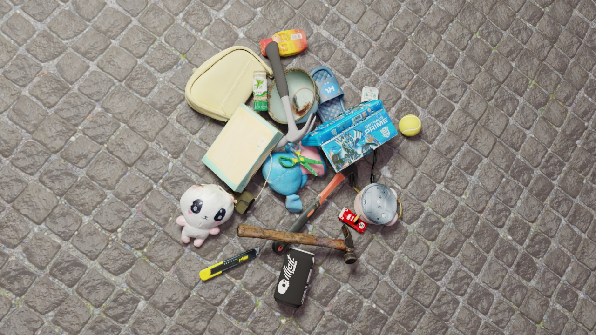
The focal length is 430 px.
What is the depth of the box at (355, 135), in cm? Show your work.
Endpoints: (303, 145), (379, 99)
True span ~ 24.6 cm
Span in the image = sqrt((379 - 303)**2 + (145 - 99)**2) = 89 px
Distance from the camera = focal length * true span / span in the image = 430 * 24.6 / 89 = 118.9 cm
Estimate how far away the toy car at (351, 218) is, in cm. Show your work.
Endpoints: (340, 211), (365, 228)
True span ~ 8.7 cm
Span in the image = sqrt((365 - 340)**2 + (228 - 211)**2) = 30 px
Distance from the camera = focal length * true span / span in the image = 430 * 8.7 / 30 = 124.7 cm
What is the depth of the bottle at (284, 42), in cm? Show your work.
Endpoints: (260, 48), (306, 39)
True span ~ 13.8 cm
Span in the image = sqrt((306 - 260)**2 + (48 - 39)**2) = 47 px
Distance from the camera = focal length * true span / span in the image = 430 * 13.8 / 47 = 126.3 cm
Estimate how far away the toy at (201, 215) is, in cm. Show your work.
Endpoints: (198, 184), (198, 247)
True span ~ 16.6 cm
Span in the image = 247 - 184 = 63 px
Distance from the camera = focal length * true span / span in the image = 430 * 16.6 / 63 = 113.3 cm
